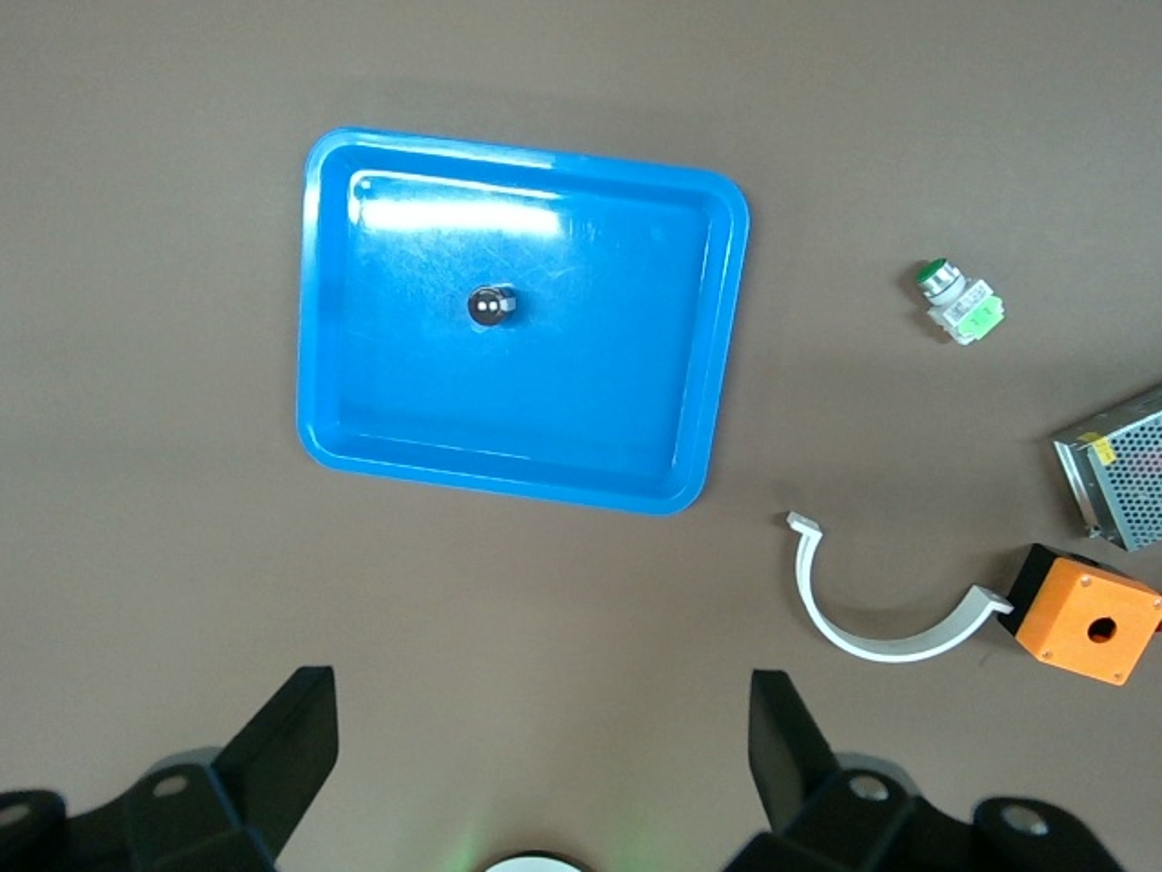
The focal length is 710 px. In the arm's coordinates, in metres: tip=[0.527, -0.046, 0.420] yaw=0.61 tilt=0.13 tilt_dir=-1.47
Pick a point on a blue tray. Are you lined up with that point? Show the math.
Blue tray: pixel (583, 398)
Going straight down, the gripper lands at: (605, 416)
Offset right in the picture ≈ -0.019 m
Offset up in the picture ≈ 0.015 m
Picture right, in the arm's axes = (cos(yaw), sin(yaw)) = (cos(0.61), sin(0.61)) = (0.820, 0.573)
Picture up, in the arm's axes = (-sin(yaw), cos(yaw)) = (-0.573, 0.820)
Move = offset right × picture right + offset up × picture up = -0.019 × (0.820, 0.573) + 0.015 × (-0.573, 0.820) = (-0.024, 0.001) m
Goal = tip + move = (0.527, -0.046) + (-0.024, 0.001) = (0.503, -0.045) m
Length of the move = √((-0.024)² + 0.001²) = 0.024 m
Lined up (within 0.02 m)? 0.024 ≥ 0.02, so no
